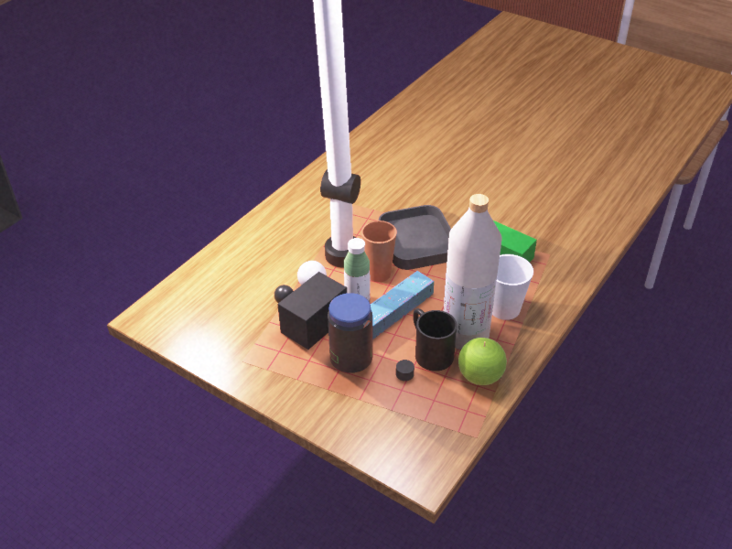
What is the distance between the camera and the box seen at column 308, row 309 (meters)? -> 1.54
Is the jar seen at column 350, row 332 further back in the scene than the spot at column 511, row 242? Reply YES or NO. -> NO.
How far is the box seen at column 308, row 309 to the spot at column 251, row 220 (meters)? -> 0.39
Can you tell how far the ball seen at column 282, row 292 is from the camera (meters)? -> 1.63
